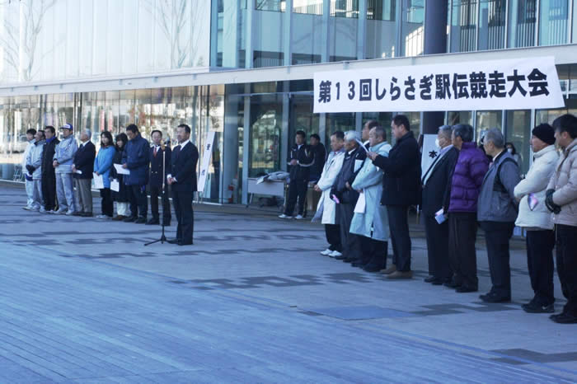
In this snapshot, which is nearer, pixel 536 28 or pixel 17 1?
pixel 536 28

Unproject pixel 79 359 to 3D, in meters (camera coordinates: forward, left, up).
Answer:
(6.60, 1.49, -1.20)

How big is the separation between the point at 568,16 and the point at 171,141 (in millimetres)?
13428

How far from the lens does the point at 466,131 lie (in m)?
10.8

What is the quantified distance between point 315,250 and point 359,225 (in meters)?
2.29

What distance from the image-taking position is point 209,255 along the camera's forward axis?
13555 millimetres

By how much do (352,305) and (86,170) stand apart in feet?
38.1

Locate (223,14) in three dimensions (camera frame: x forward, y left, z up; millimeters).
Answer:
(26094, 1827, 5016)

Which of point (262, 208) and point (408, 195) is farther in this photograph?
point (262, 208)

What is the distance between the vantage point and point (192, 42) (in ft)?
87.9

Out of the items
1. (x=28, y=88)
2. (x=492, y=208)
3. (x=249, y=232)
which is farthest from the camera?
(x=28, y=88)

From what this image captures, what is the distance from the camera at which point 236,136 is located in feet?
87.5

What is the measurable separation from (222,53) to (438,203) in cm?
1583

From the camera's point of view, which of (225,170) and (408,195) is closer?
(408,195)

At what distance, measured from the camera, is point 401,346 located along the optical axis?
7434 mm

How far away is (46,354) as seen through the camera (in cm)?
673

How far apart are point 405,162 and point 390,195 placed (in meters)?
0.49

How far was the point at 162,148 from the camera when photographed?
18.0 metres

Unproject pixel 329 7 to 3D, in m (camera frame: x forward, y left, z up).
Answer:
(24.45, -1.08, 4.87)

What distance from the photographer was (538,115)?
19438mm

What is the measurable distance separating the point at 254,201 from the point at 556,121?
16955mm

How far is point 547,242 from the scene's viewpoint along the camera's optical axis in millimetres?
9266

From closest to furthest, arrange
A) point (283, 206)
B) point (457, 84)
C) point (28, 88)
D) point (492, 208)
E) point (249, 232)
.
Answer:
point (492, 208) < point (457, 84) < point (249, 232) < point (283, 206) < point (28, 88)
